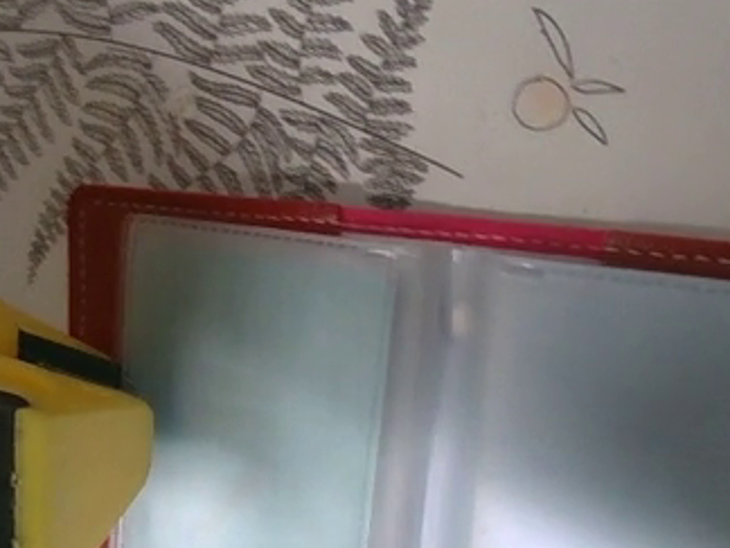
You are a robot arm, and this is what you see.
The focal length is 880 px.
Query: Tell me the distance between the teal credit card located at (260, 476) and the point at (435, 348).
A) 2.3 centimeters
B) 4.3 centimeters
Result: B) 4.3 centimeters
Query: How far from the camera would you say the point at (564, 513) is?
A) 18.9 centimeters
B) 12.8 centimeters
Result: B) 12.8 centimeters
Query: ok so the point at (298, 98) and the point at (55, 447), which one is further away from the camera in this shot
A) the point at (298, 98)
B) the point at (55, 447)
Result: A) the point at (298, 98)
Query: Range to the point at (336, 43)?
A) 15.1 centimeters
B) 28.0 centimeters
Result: A) 15.1 centimeters
